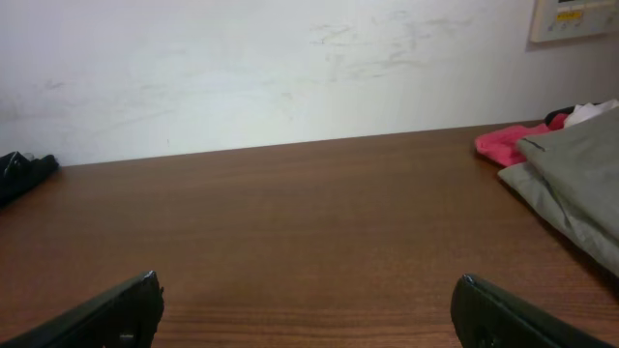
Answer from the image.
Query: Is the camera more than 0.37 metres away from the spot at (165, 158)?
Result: yes
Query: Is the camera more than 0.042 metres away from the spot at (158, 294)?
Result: yes
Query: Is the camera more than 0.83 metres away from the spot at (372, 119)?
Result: no
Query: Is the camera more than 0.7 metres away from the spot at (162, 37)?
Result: no
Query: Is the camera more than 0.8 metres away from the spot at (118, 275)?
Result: no
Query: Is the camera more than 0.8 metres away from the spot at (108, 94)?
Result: no
